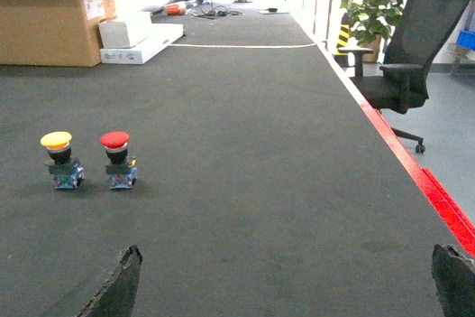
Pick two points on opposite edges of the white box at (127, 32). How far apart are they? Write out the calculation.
Real size ≈ 8.9 cm
Edge pixels: (123, 17), (131, 46)
Size in the image = sqrt((131 - 123)^2 + (46 - 17)^2) = 30 px
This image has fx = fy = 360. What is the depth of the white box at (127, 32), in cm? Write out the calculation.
Depth = focal length * real size / size in the image = 360 * 8.9 / 30 = 106.8 cm
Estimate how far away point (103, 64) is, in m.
1.150
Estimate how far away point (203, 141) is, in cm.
67.7
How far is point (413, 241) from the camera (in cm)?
43.8
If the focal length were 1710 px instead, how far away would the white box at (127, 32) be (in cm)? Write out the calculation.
Depth = focal length * real size / size in the image = 1710 * 8.9 / 30 = 507.3 cm
